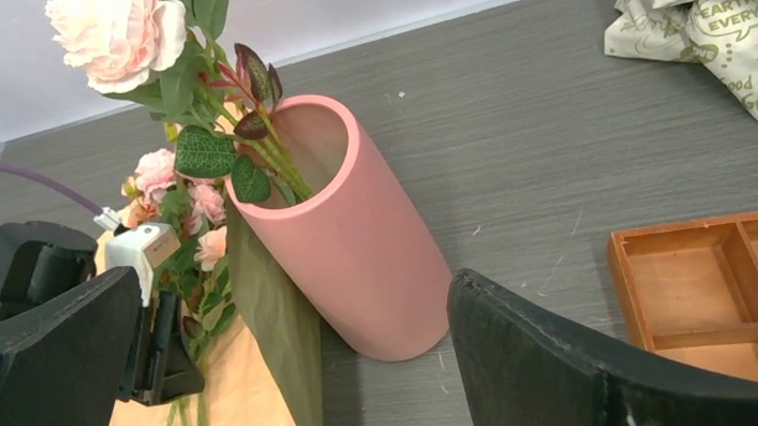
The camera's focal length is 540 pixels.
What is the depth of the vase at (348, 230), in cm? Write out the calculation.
Actual size ≈ 9.5 cm
Opposite edges: (292, 279), (401, 187)
Size in pixels = √((401 - 292)² + (279 - 187)²) = 143 px
Distance from the camera = focal length · actual size / size in pixels = 540 · 9.5 / 143 = 35.9 cm
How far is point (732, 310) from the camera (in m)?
0.425
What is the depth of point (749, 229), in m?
0.422
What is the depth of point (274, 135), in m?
0.335
